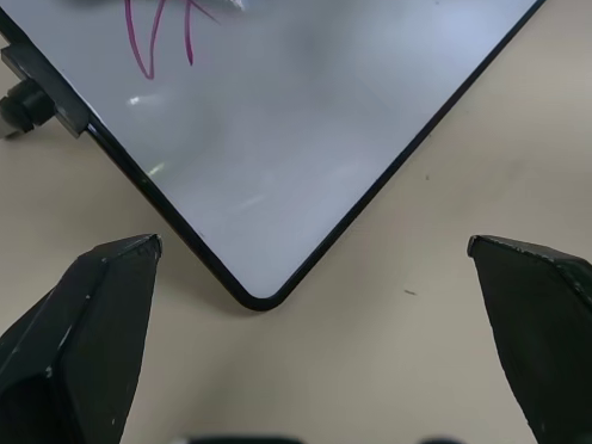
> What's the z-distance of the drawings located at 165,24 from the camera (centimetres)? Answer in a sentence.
The camera is 15.4 centimetres from the drawings located at 165,24.
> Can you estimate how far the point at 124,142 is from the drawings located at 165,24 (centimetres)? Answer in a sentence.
My estimate is 4.3 centimetres.
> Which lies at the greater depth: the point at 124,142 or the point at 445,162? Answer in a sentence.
The farther one is the point at 445,162.
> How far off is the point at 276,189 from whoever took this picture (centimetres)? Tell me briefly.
Estimated at 17.4 centimetres.
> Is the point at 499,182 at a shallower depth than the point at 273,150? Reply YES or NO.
NO
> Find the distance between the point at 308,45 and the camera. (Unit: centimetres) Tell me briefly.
Looks like 18.8 centimetres.
